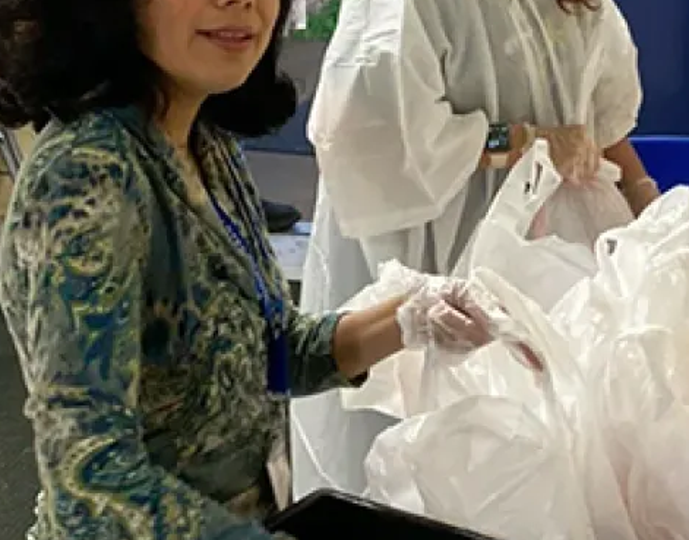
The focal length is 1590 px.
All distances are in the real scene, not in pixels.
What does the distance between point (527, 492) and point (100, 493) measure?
31 cm

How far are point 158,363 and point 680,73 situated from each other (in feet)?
10.5

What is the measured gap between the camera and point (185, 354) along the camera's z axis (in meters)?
1.29

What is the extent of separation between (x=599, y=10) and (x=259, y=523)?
142 cm

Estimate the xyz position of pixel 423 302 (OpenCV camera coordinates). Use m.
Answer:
(0.07, 0.03, 1.43)

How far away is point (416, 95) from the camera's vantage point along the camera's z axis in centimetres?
220

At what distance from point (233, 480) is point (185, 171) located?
0.88 feet

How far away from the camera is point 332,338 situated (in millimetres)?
1511

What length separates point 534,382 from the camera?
1.33 meters

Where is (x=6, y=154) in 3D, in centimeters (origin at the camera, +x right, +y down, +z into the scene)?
(-99, -34, 470)

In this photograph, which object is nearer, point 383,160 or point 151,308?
point 151,308

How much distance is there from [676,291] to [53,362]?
1.72 ft

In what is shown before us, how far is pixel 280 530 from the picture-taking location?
3.99 ft

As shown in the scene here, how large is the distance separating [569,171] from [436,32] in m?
0.27

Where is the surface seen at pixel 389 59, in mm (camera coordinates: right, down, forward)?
(63, -294, 2207)

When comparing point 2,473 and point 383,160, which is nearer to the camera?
point 383,160

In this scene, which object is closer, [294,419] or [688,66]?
[294,419]

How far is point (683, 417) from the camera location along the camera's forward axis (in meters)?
1.22

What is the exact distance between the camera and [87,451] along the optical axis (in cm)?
115

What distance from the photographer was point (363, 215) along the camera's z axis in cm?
228

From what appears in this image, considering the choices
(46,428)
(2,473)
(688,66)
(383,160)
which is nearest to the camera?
(46,428)

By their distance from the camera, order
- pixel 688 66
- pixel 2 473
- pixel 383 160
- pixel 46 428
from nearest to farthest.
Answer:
pixel 46 428, pixel 383 160, pixel 2 473, pixel 688 66

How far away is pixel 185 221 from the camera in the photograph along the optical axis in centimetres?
127
